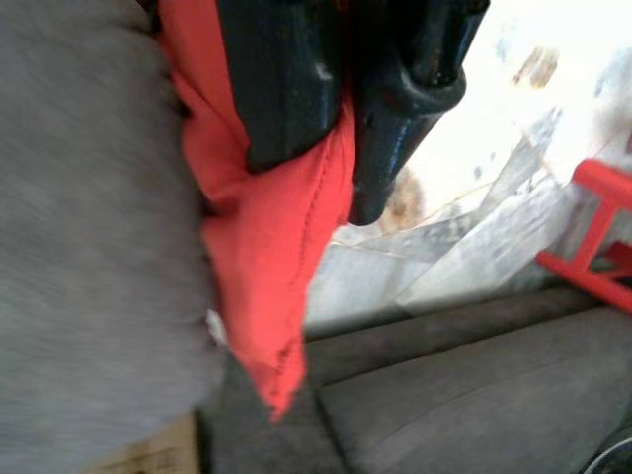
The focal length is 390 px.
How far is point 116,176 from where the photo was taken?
16.7 cm

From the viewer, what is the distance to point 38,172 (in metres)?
0.15

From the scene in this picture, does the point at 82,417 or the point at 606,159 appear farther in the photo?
the point at 606,159

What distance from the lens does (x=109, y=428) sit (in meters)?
0.20

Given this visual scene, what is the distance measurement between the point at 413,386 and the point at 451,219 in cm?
42.5

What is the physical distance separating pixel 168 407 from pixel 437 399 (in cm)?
69.8

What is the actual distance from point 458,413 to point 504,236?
1.741ft

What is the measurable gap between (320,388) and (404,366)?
18.9 centimetres

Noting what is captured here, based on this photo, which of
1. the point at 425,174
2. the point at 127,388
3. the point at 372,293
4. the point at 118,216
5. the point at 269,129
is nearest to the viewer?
the point at 269,129

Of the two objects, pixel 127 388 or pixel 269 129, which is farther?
pixel 127 388

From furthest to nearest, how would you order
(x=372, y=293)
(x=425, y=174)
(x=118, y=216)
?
(x=372, y=293) > (x=425, y=174) > (x=118, y=216)

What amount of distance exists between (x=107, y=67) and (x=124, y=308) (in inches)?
4.22

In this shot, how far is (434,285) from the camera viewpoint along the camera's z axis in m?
1.10

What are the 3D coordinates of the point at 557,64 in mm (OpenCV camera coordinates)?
(533, -382, 862)

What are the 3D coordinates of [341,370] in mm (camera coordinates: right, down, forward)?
(51, 298, 864)

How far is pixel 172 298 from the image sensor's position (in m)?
0.20

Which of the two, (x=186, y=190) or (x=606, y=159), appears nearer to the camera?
(x=186, y=190)

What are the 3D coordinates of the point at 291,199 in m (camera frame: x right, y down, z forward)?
(-0.004, -0.006, 0.068)

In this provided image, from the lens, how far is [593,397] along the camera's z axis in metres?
0.87

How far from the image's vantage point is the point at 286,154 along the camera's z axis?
64 mm

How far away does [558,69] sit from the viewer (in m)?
0.87

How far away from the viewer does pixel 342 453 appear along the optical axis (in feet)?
2.33

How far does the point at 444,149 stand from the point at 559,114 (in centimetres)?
31.7
